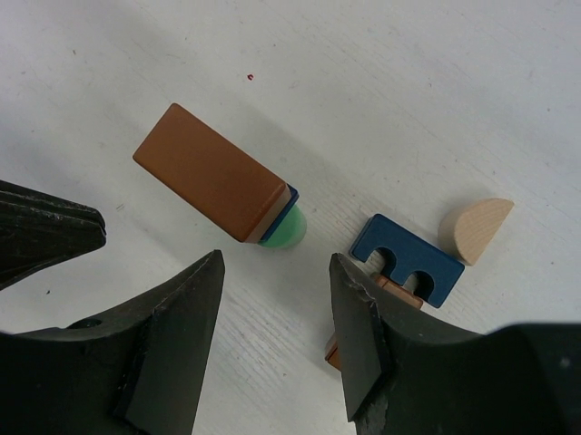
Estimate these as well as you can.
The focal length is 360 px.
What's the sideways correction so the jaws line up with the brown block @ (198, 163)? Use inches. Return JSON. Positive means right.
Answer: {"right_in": -1.2}
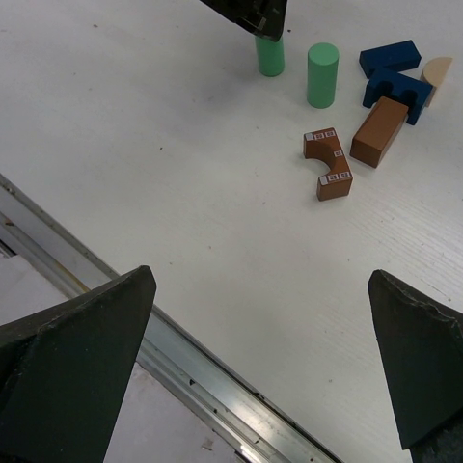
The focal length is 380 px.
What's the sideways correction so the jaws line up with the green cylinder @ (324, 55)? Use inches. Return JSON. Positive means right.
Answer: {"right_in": 2.0}
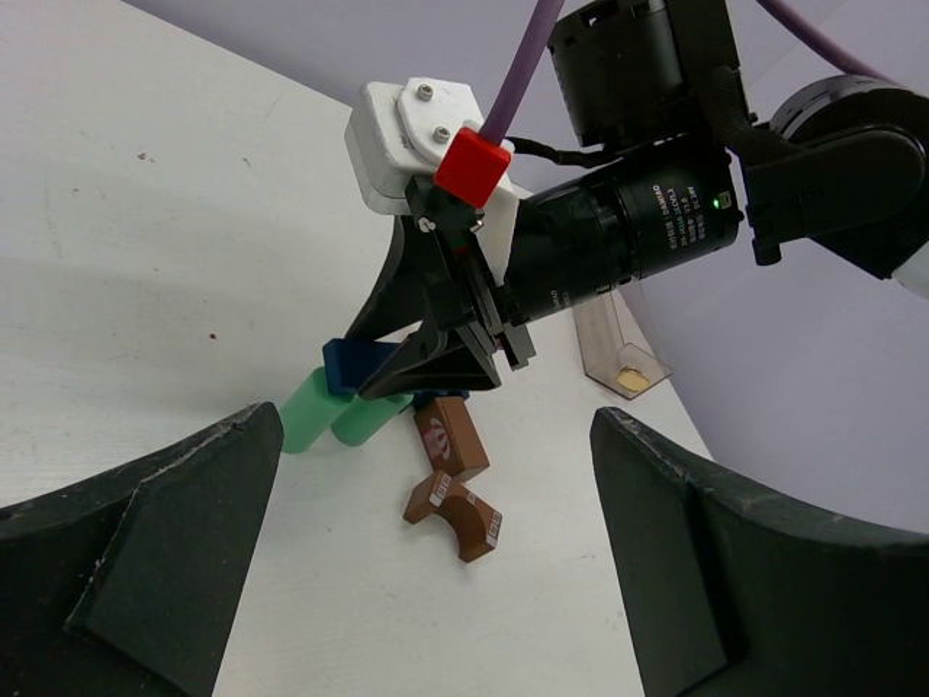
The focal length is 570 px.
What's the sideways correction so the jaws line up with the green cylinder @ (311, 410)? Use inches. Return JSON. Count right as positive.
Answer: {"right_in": -3.1}
